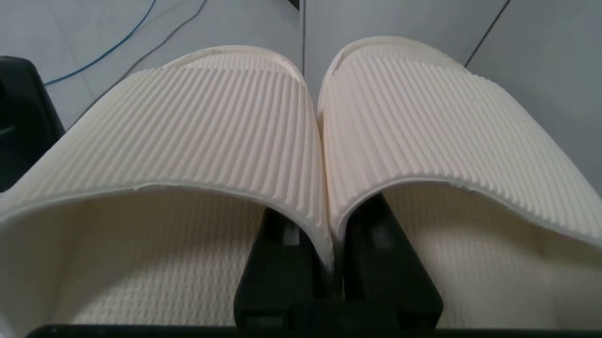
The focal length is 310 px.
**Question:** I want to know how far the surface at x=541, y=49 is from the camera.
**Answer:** 0.383 m

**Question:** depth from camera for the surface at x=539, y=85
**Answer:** 0.405 m

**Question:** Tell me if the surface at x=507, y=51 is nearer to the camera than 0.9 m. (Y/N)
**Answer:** Y

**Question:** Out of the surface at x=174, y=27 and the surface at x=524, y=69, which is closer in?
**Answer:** The surface at x=524, y=69

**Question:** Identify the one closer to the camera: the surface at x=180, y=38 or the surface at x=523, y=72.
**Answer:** The surface at x=523, y=72

